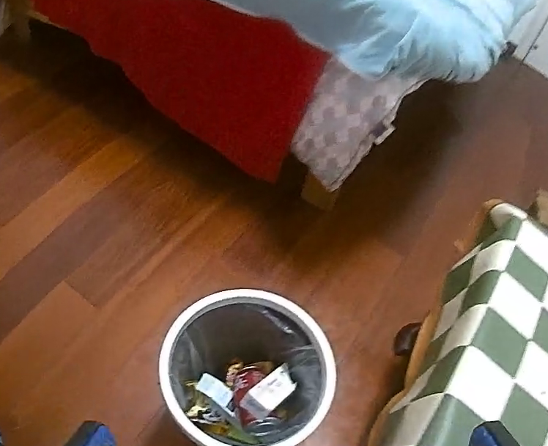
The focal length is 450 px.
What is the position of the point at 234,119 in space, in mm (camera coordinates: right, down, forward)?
(-92, -244, 1038)

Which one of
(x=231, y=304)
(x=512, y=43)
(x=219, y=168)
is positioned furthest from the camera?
(x=512, y=43)

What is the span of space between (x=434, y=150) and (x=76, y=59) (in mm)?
1298

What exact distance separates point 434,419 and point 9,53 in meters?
1.793

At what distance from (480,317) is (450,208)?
0.832 m

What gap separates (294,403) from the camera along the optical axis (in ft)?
2.185

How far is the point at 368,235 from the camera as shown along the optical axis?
3.767 feet

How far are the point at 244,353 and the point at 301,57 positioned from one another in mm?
580

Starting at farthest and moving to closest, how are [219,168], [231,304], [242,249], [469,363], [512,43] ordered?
1. [512,43]
2. [219,168]
3. [242,249]
4. [231,304]
5. [469,363]

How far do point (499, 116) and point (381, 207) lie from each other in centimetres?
99.6

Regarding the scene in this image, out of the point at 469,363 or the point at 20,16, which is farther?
the point at 20,16

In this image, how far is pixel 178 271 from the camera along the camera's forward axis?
97.6 centimetres

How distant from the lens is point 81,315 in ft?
2.840

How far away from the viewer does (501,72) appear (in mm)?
2123

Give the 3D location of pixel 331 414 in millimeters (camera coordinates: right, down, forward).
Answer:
(114, 378, 827)

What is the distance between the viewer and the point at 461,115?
167.6 cm

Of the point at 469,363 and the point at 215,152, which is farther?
the point at 215,152

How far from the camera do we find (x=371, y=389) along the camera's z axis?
0.877m

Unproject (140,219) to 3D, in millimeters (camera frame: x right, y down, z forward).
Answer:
(-321, -14, 1049)

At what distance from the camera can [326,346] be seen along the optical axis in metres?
0.622

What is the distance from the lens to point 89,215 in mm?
1031

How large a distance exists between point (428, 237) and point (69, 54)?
138.1 centimetres

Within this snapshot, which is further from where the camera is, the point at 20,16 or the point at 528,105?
the point at 528,105
